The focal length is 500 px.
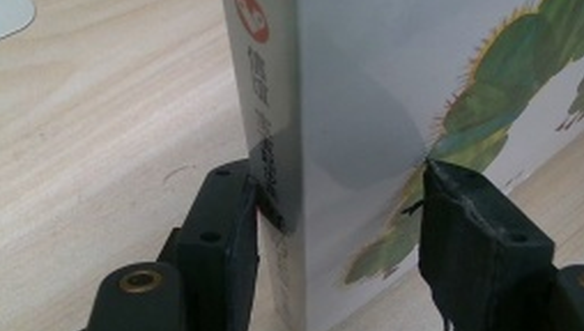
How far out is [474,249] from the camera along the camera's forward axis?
0.076m

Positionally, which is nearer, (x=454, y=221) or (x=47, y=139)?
(x=454, y=221)

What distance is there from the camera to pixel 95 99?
184 mm

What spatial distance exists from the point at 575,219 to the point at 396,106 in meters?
0.144

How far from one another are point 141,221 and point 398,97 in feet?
0.381

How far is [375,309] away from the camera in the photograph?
16.3 cm

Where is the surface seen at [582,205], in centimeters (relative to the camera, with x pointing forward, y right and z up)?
(18.8, 11.2, -1.5)

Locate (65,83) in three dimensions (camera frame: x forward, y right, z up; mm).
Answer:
(186, -83, 30)

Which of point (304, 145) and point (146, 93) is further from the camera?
point (146, 93)

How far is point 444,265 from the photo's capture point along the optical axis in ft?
0.280

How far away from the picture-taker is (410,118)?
83mm

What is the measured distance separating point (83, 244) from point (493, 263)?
5.24 inches

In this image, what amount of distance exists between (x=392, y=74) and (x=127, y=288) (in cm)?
4.8

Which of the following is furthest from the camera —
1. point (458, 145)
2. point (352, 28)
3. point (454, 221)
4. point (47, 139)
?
point (47, 139)

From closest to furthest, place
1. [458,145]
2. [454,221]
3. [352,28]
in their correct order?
[352,28], [454,221], [458,145]

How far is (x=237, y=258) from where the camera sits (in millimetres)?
81

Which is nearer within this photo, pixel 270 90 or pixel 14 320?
pixel 270 90

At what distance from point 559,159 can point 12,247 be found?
0.201 m

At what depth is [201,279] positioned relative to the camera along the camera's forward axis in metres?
0.076

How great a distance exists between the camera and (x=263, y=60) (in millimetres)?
67

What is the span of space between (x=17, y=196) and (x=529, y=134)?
16.6 cm

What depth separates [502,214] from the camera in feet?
0.256

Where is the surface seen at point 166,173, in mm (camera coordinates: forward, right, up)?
(175, -44, -3)
